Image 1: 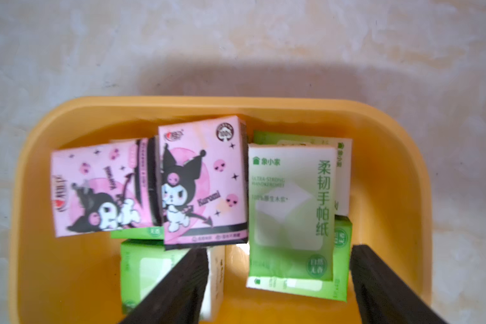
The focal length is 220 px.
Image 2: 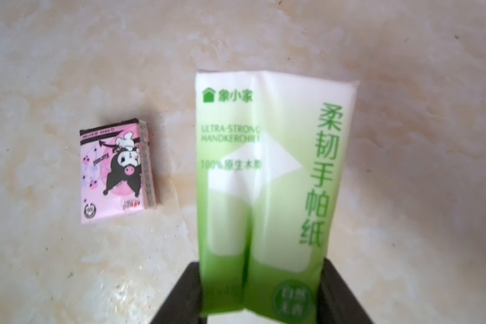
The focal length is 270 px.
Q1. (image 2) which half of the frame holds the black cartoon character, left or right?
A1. left

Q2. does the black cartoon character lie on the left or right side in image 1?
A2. left

